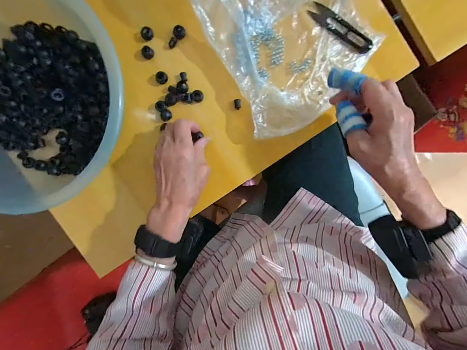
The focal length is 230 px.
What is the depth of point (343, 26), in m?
0.318
